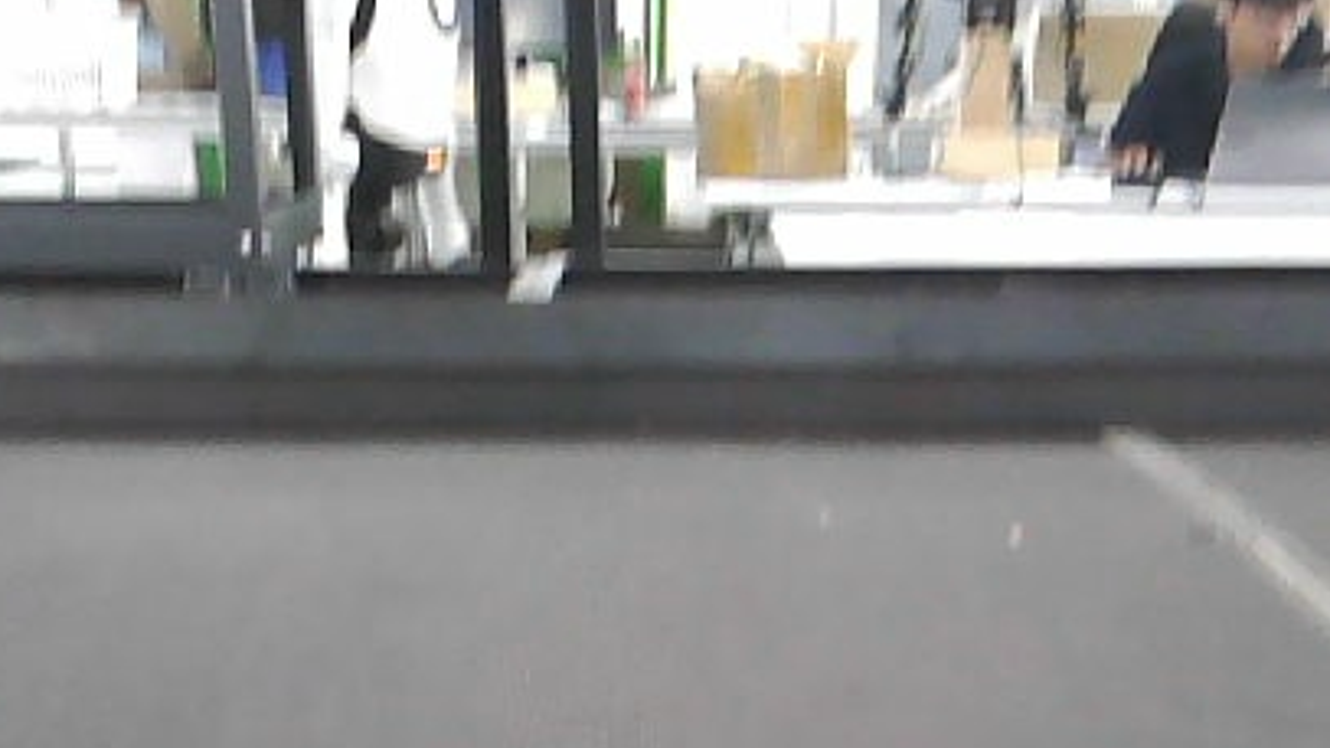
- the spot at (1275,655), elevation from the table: 0 mm.
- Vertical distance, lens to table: 231 mm.
